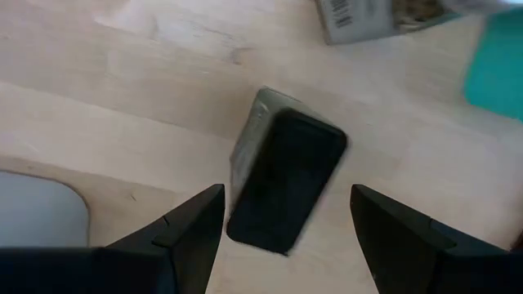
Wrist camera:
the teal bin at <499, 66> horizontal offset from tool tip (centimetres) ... 13.3 to the right
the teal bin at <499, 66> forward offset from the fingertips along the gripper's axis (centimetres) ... 7.0
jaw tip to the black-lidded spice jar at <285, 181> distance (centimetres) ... 1.2
